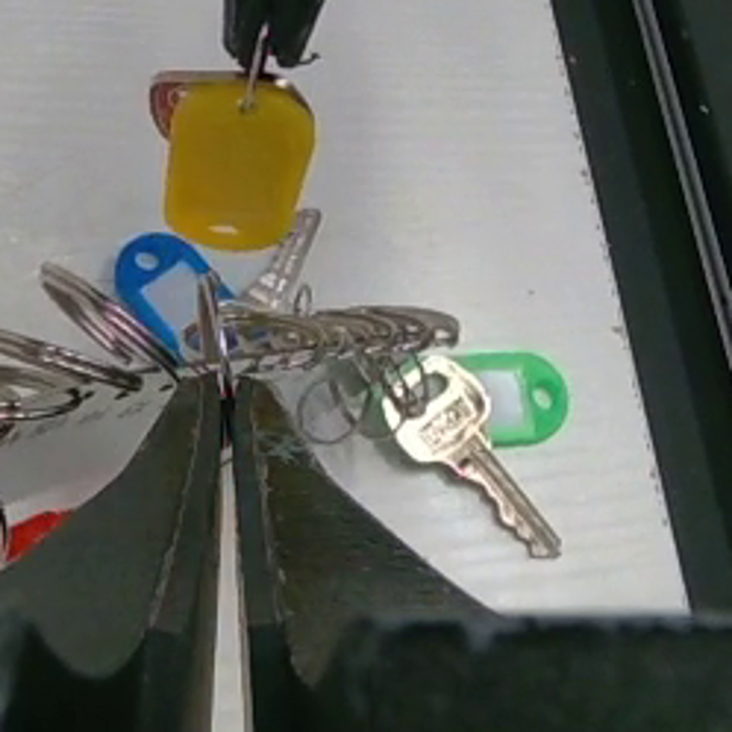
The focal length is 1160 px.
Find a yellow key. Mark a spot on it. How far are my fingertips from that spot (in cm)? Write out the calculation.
Where the fingertips would meet: at (224, 407), depth ≈ 14.9 cm
Yellow key: at (236, 163), depth ≈ 17.9 cm
Ahead = object depth - fingertip depth = 17.9 - 14.9 = 3.0 cm
Right of the fingertips ≈ 0.2 cm
Down from the fingertips ≈ -3.4 cm
Straight-line distance = sqrt(ahead^2 + right^2 + down^2) = sqrt(3.0^2 + 0.2^2 + (-3.4)^2) = 4.5 cm
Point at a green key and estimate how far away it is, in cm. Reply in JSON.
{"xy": [483, 410], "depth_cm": 27.2}
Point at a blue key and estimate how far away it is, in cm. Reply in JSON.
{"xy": [139, 283], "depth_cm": 27.5}
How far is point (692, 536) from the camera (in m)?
0.271
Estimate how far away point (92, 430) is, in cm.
26.2
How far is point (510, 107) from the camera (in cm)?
31.2
